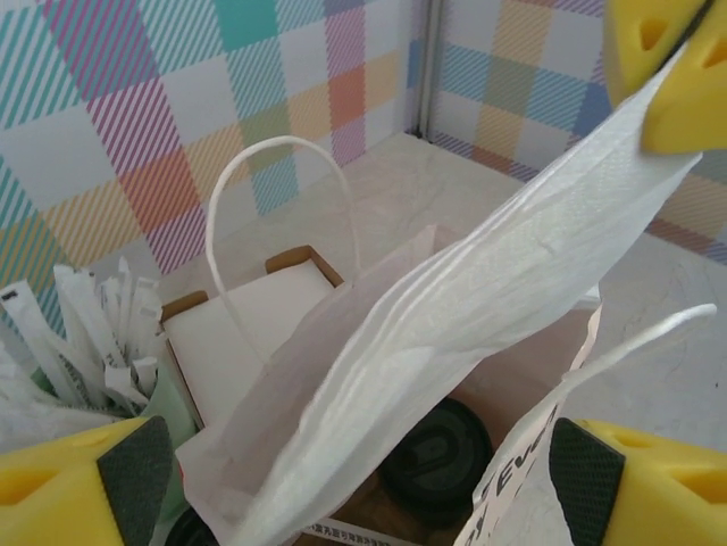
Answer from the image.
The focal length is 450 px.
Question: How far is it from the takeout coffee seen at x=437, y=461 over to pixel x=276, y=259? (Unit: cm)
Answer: 33.5

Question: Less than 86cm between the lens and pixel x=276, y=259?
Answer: Yes

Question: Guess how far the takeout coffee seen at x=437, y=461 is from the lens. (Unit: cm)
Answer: 33.1

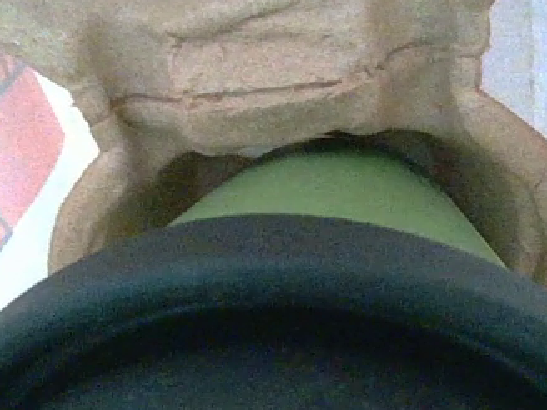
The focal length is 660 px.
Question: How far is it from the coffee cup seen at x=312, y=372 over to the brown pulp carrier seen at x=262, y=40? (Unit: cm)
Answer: 9.0

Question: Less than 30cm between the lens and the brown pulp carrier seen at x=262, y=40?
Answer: Yes

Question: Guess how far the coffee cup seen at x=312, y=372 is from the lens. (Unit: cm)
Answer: 6.1

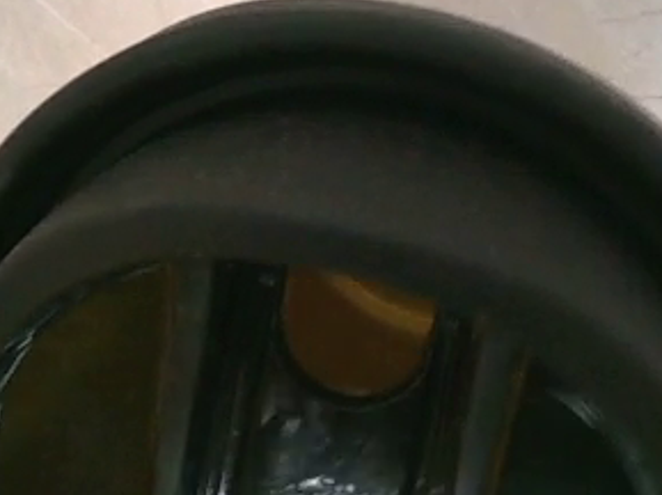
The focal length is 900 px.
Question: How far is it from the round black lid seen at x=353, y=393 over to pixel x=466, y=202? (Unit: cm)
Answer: 2.4

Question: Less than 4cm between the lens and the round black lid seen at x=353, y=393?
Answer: No

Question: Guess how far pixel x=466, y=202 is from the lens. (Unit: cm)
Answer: 6.9

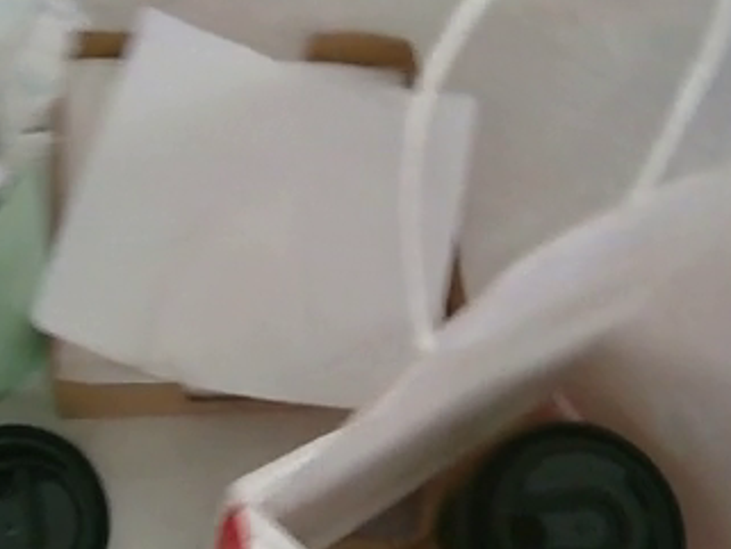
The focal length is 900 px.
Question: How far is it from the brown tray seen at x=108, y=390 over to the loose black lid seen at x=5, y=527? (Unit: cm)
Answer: 7.7

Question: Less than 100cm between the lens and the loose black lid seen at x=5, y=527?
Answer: Yes

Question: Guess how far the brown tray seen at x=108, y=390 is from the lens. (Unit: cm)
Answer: 41.8

